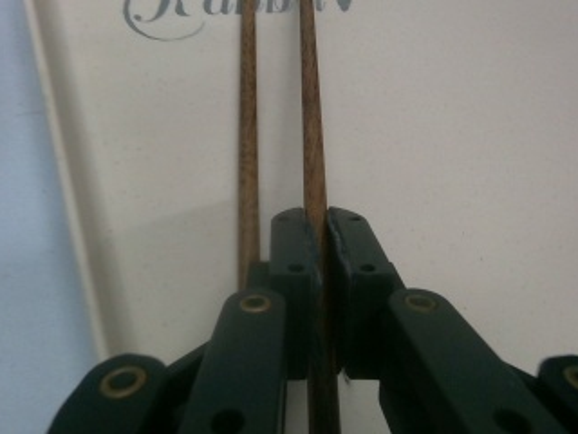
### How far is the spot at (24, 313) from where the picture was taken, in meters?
Around 0.100 meters.

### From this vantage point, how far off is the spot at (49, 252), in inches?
Roughly 4.2 inches.

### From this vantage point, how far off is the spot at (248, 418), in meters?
The camera is 0.048 meters from the spot at (248, 418).

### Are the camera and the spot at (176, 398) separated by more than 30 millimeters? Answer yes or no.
Yes

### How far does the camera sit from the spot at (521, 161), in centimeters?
It's 17.2 centimeters away.

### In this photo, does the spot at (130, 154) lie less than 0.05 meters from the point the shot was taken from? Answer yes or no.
No

